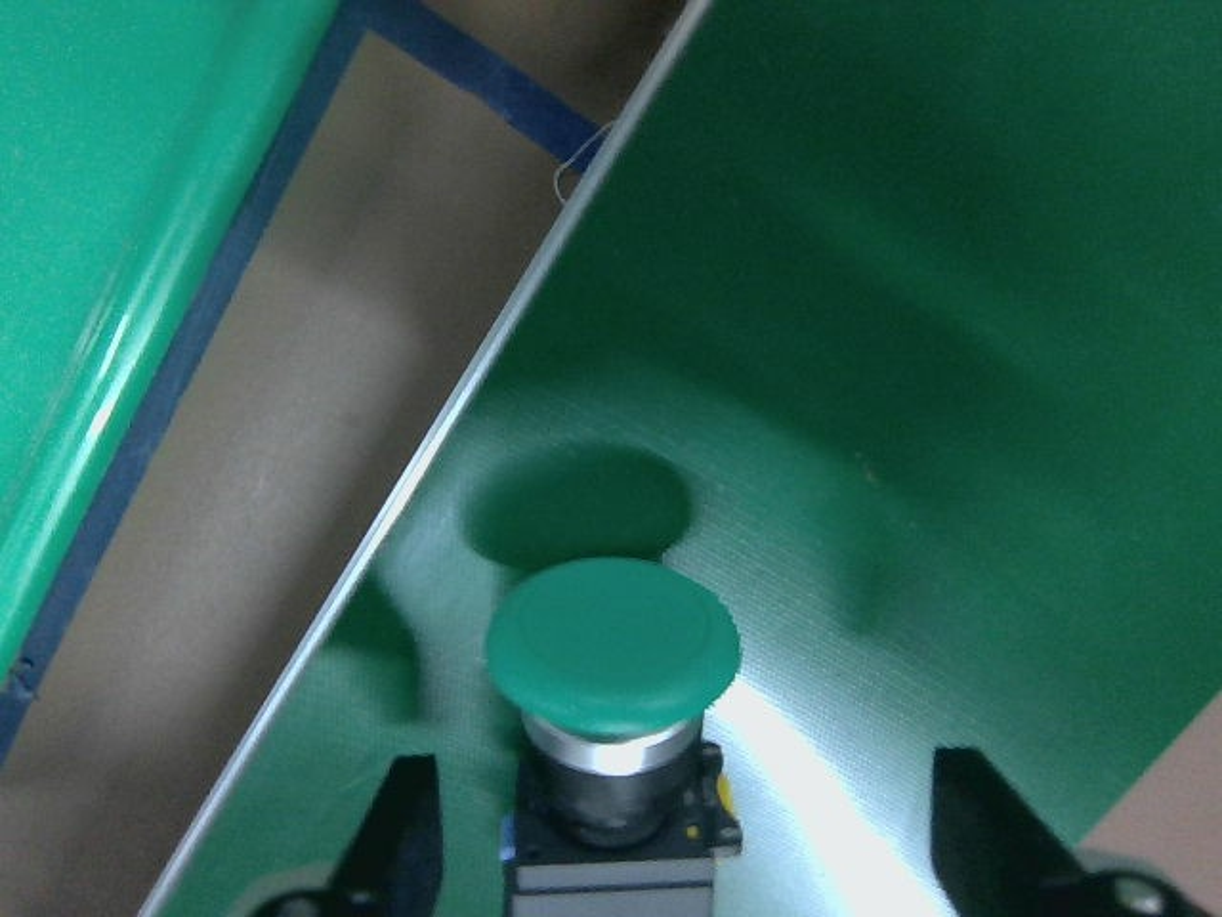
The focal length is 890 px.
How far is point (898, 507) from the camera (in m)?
0.153
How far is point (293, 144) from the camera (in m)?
0.184
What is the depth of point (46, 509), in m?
0.181
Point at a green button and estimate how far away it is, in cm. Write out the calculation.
Position in the image: (604, 644)
Endpoints: (487, 647), (737, 647)
Apparent size = 737 - 487 = 250 px
Real size: about 3.8 cm
Depth = focal length * real size / apparent size = 890 * 3.8 / 250 = 13.5 cm
